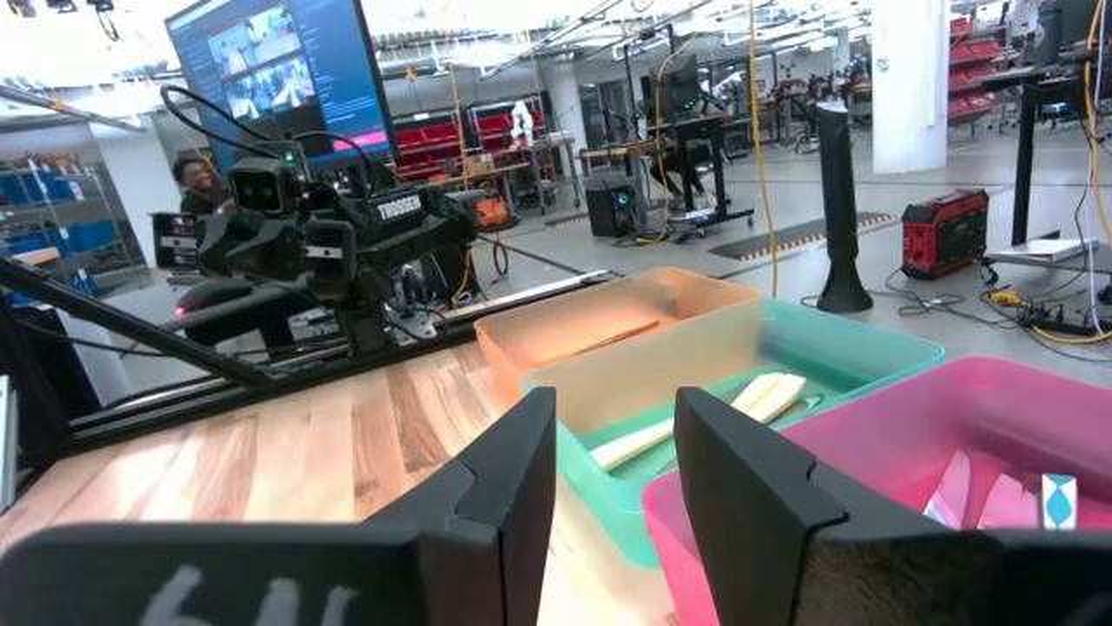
> Which way, left or right, should the robot turn its wrist to bring the red case @ column 940, row 226 to the middle of the picture?
right
> For someone facing the lens head-on, which arm, left or right, would have to reach across their body to touch the red case @ column 940, row 226?
right
